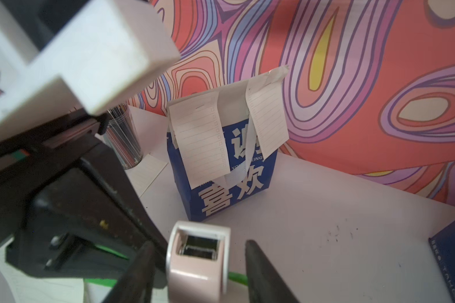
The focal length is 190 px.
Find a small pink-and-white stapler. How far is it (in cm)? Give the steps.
Pixel: (197, 271)
Edge pixels: (166, 266), (227, 270)
Apparent size = √((227 - 166)² + (270 - 266)²) = 61 px
True size ≈ 3.1 cm
Distance = focal length × true size / apparent size = 190 × 3.1 / 61 = 9.7 cm
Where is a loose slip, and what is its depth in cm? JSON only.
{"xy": [150, 172], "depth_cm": 50.9}
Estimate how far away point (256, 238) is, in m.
0.386
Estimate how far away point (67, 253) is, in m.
0.109
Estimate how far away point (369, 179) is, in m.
0.492
